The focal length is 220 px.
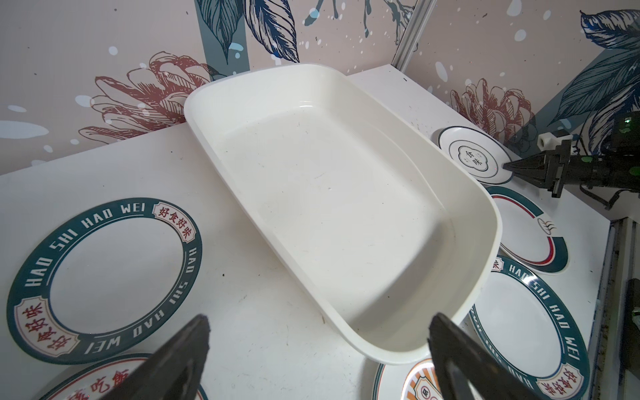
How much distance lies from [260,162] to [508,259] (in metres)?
0.461

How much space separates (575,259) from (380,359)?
50.8cm

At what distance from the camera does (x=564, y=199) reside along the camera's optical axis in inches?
21.28

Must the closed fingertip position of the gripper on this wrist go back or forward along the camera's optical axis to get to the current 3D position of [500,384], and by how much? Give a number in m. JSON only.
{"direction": "back", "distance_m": 0.033}

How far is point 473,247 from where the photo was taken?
33.1 centimetres

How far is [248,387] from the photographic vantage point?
24.1 centimetres

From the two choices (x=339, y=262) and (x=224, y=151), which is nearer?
(x=339, y=262)

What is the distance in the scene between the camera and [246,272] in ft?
1.002

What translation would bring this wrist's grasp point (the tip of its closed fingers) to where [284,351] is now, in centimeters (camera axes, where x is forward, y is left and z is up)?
(17.1, 3.9, -12.1)

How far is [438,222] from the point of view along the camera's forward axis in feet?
1.353

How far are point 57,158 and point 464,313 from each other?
60.5 centimetres

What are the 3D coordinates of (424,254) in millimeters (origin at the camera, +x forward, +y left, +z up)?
(372, -176, -91)

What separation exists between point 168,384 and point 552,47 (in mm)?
835

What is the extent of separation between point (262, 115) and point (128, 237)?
0.984ft

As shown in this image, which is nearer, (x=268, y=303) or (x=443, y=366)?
(x=443, y=366)

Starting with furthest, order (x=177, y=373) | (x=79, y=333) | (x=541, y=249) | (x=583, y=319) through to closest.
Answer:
1. (x=541, y=249)
2. (x=583, y=319)
3. (x=79, y=333)
4. (x=177, y=373)

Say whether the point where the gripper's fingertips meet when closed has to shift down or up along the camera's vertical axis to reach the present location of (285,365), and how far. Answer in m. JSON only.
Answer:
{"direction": "down", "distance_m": 0.132}

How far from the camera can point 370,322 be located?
0.297 meters

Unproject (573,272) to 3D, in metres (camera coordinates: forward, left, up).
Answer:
(0.420, -0.476, -0.135)

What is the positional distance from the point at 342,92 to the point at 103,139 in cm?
44.6

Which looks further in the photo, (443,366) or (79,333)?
(79,333)

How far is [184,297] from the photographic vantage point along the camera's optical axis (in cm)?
26.2

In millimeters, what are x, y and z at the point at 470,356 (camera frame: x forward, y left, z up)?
(71, -48, -47)

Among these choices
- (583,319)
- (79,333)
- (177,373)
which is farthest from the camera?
(583,319)

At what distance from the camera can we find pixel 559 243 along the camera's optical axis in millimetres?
444

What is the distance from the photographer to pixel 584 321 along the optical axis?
36.7 centimetres

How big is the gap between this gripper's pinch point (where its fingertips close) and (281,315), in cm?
21.6
